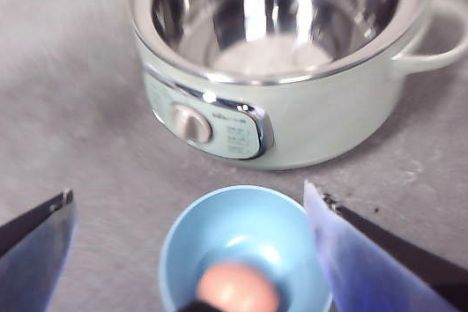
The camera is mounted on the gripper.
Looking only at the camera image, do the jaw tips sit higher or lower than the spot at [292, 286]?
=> higher
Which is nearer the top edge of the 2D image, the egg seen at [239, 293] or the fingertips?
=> the fingertips
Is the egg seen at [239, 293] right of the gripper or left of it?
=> right
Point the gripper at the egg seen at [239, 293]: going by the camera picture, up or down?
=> down
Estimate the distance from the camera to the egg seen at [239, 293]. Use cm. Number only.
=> 29.0
